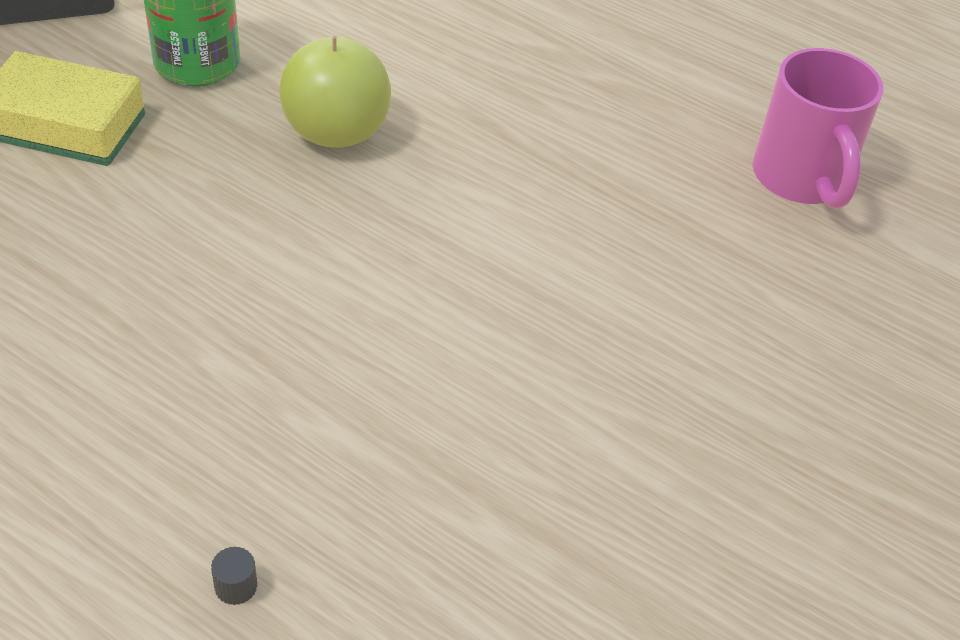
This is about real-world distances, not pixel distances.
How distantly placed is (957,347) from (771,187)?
0.532 ft

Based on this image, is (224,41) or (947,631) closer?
(947,631)

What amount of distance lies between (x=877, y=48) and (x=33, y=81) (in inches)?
24.00

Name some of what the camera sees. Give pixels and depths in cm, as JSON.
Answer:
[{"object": "mug", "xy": [814, 132], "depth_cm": 80.0}, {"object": "cap", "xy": [234, 575], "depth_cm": 60.5}]

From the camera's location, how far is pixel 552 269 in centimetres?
78.5

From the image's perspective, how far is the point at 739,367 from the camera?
74.1 cm

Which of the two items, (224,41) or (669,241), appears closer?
(669,241)

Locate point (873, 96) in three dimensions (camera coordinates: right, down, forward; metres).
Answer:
(0.252, -0.143, 0.815)

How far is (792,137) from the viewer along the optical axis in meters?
0.811

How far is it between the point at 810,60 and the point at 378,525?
424 millimetres

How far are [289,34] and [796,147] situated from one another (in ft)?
1.224

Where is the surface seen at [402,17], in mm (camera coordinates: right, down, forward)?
(-58, -226, 953)

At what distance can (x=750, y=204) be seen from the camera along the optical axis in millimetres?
837

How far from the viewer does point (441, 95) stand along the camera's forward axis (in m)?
0.893

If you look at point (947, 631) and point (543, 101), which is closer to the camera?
point (947, 631)

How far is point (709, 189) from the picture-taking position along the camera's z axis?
84.5cm

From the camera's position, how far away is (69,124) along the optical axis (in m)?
0.801

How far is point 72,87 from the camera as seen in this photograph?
0.822 metres
